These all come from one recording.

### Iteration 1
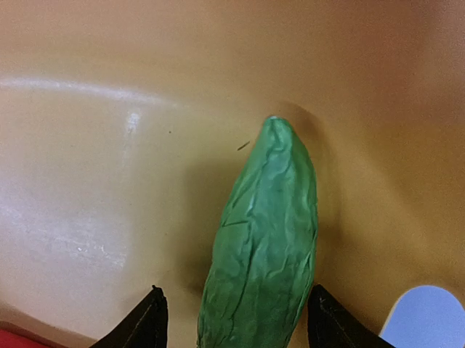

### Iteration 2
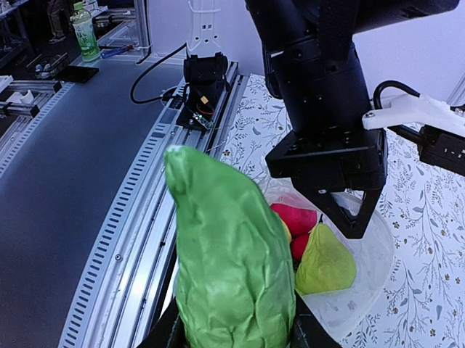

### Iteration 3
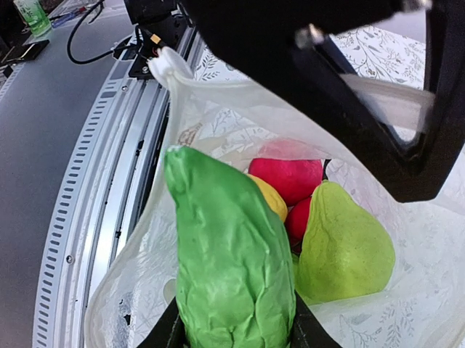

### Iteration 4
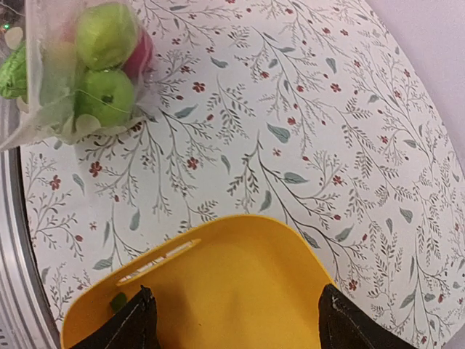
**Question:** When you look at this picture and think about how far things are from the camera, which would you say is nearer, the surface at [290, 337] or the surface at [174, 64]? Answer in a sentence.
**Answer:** It looks like the surface at [290, 337] is nearer.

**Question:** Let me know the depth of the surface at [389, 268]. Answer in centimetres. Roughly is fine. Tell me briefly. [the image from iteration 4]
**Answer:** Looks like 28 cm.

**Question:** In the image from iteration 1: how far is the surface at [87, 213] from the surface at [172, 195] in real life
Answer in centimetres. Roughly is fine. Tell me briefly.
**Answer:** Around 4 cm, point to point.

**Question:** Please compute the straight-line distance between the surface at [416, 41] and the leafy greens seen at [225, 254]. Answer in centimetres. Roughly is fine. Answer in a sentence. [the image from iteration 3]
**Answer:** They're about 71 cm apart.

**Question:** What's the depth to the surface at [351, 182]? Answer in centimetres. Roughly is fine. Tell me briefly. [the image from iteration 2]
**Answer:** Around 12 cm.

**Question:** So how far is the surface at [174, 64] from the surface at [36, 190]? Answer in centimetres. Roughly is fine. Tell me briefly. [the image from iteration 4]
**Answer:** About 26 cm apart.

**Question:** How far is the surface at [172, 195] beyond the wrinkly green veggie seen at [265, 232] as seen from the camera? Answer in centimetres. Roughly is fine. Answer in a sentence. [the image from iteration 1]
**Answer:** It's 3 cm farther away.

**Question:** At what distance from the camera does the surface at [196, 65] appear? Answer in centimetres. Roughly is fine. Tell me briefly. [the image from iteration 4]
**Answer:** 32 cm, roughly.

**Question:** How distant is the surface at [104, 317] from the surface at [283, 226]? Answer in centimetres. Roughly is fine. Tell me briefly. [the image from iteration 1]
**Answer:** Roughly 10 cm in a straight line.

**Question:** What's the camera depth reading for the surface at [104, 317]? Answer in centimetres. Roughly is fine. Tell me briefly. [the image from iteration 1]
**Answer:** About 10 cm.

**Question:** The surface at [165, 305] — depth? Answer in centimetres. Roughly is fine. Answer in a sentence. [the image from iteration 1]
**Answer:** The camera is 9 cm from the surface at [165, 305].

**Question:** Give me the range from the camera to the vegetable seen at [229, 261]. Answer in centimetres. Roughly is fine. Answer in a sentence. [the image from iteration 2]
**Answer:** It's about 6 cm away.

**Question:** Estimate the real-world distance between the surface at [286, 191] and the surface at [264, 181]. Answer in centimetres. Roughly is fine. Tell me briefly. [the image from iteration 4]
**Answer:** About 3 cm apart.

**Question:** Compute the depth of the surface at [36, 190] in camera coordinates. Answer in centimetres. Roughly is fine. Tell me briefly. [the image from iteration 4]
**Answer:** Roughly 26 cm.

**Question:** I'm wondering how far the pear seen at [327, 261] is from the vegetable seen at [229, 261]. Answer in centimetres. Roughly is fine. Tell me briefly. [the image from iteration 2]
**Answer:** Somewhere around 23 cm.

